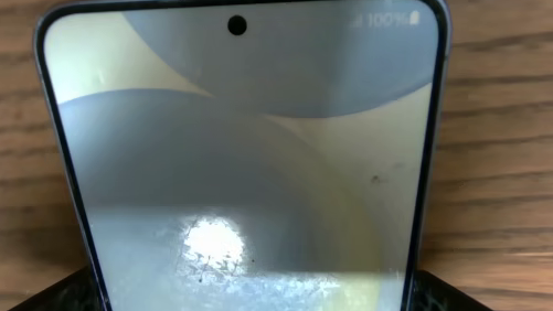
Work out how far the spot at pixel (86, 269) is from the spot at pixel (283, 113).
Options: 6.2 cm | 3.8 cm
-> 6.2 cm
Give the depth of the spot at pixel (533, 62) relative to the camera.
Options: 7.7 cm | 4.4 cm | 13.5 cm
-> 7.7 cm
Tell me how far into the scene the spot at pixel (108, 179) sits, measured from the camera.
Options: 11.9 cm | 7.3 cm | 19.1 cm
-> 7.3 cm
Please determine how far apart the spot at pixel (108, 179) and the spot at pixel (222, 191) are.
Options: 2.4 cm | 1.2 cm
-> 2.4 cm
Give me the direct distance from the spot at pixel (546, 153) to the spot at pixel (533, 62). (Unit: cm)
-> 2.2 cm
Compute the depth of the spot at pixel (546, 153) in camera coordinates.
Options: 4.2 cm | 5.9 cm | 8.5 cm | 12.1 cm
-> 8.5 cm
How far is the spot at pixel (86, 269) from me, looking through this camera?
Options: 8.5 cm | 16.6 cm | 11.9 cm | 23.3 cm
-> 8.5 cm
